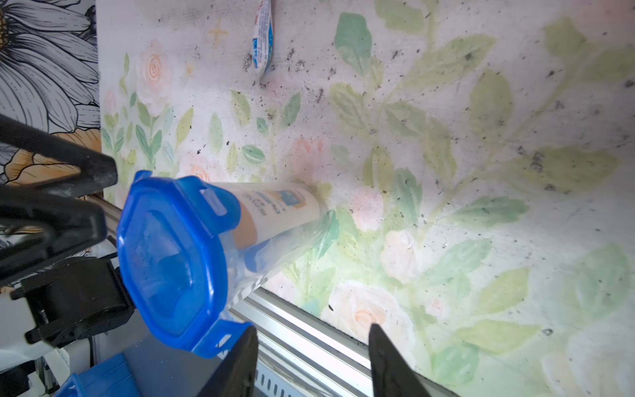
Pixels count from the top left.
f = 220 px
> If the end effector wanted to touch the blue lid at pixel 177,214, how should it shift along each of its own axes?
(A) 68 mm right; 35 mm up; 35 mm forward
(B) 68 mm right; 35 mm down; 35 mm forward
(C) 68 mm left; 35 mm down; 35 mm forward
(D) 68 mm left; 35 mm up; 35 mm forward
D
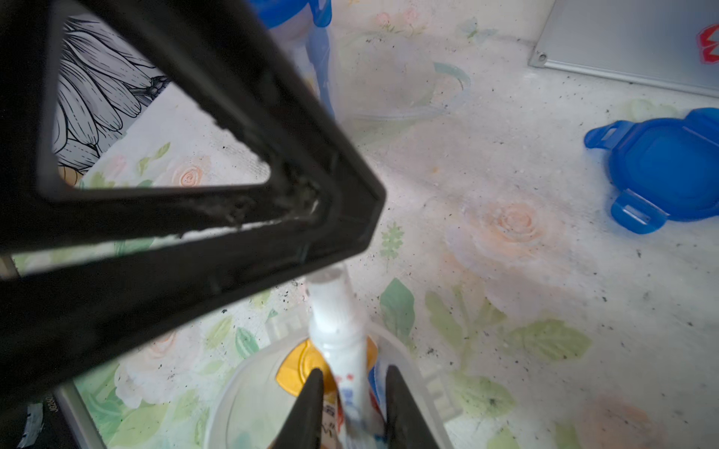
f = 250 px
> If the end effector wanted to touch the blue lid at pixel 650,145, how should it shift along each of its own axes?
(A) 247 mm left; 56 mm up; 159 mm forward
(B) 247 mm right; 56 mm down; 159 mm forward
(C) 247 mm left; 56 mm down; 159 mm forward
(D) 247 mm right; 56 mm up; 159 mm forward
D
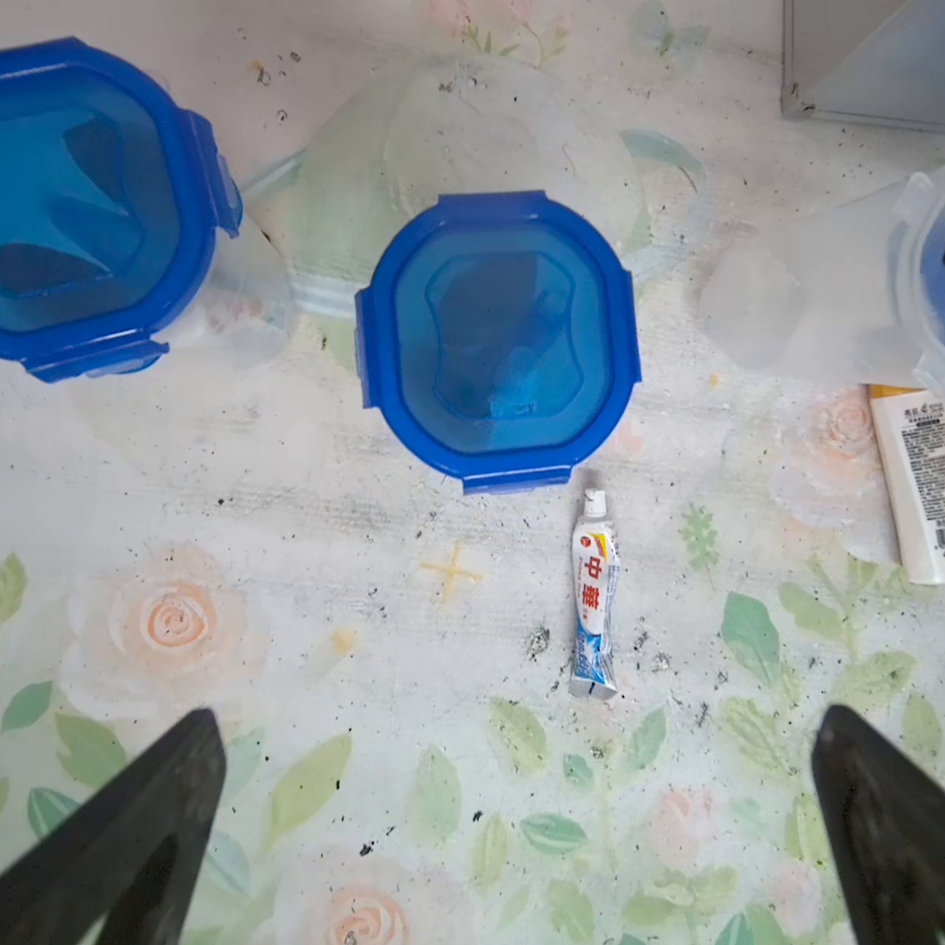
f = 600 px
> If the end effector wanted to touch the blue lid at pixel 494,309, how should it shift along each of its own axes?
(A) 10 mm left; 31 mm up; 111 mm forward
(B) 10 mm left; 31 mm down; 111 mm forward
A
